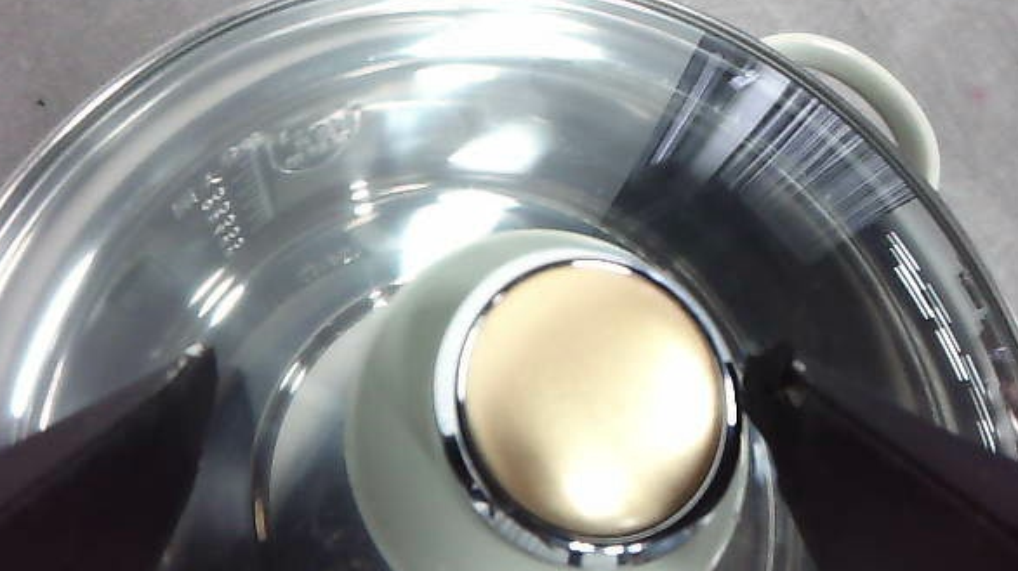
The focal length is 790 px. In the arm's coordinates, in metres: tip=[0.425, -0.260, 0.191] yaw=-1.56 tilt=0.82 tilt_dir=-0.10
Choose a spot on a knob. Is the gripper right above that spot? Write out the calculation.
Knob: at (589, 403)
Where the gripper would land: (484, 370)
Error right in the image ≈ 0.013 m
Error up in the image ≈ -0.009 m
Image right, in the arm's axes = (cos(yaw), sin(yaw)) = (cos(-1.56), sin(-1.56)) = (0.011, -1.000)
Image up, in the arm's axes = (-sin(yaw), cos(yaw)) = (1.000, 0.011)
Move = error right · image right + error up · image up = 0.013 · (0.011, -1.000) + (-0.009) · (1.000, 0.011) = (-0.009, -0.013) m
New position = tip + move = (0.425, -0.260) + (-0.009, -0.013) = (0.416, -0.273) m
Distance to move = √((-0.009)² + (-0.013)²) = 0.016 m
Lined up (within 0.02 m)? 0.016 < 0.02, so yes
